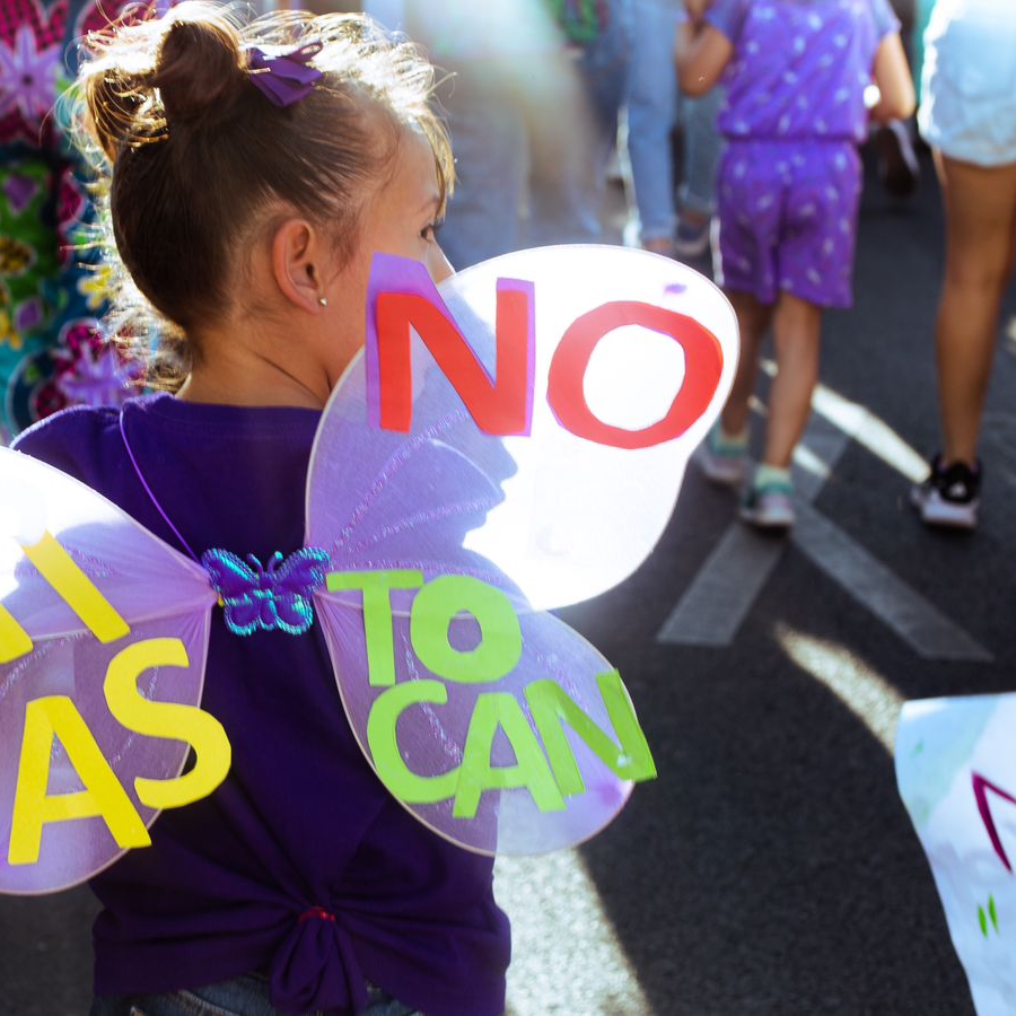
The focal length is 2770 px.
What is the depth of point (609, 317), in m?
1.544
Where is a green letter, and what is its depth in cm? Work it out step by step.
Position in the image: (589, 733)
Endpoints: (524, 691), (654, 771)
Apparent span = √((654 − 524)² + (771 − 691)²) = 153 px
Physical span ≈ 8.7 cm
Distance from the camera = focal length × physical span ÷ apparent span = 2770 × 8.7 ÷ 153 = 157.5 cm
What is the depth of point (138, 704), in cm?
157.3
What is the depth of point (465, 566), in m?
1.595
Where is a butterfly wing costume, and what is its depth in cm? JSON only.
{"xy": [385, 574], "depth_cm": 158.7}
